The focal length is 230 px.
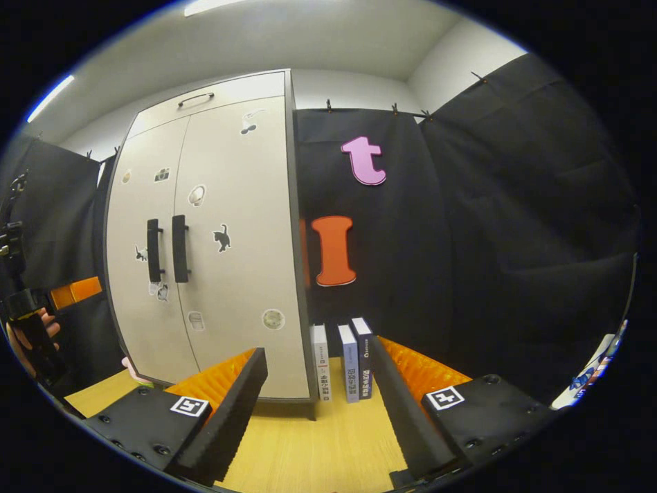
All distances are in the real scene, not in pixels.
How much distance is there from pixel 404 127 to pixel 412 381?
4.213 feet

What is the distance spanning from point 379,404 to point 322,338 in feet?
1.010

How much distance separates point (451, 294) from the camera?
94.4cm

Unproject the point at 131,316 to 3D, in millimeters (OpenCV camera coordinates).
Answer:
(-471, 190, 347)

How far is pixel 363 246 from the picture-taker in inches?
35.97

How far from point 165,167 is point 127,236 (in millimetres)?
206

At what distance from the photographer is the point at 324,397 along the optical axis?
54.1 cm

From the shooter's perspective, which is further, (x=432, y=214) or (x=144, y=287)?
(x=432, y=214)

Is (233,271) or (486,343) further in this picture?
(486,343)

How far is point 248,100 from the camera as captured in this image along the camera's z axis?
0.411 metres

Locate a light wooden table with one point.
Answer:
[309,447]

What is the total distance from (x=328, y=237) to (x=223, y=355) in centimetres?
63.7

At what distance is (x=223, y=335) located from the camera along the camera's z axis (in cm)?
36.6

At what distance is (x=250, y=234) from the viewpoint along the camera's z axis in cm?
38.5

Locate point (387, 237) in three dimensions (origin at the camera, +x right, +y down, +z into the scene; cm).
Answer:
(25.5, -4.6, 92.8)

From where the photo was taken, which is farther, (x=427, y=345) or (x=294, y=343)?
(x=427, y=345)

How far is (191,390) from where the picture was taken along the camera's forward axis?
0.236 feet

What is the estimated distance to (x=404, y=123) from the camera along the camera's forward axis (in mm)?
1000
